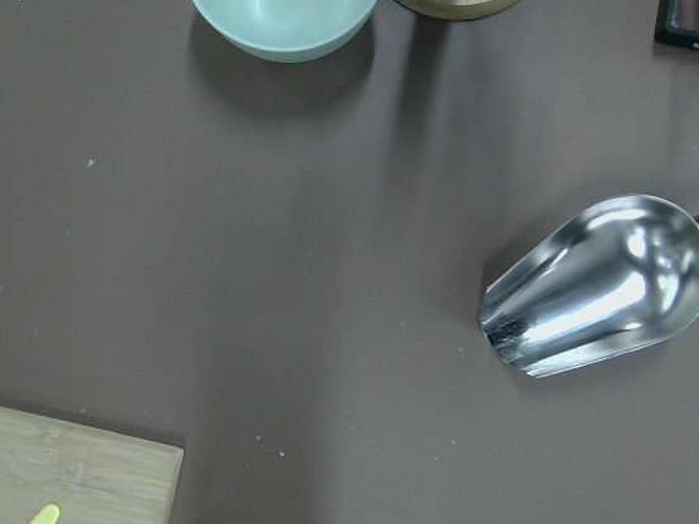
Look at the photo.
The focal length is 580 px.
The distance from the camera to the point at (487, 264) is 0.410 m.
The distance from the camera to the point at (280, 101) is 0.429 m.
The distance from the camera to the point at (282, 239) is 0.417 m.
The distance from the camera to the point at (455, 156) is 0.419 m.
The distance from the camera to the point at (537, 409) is 0.398 m.
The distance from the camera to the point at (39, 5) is 0.443 m.
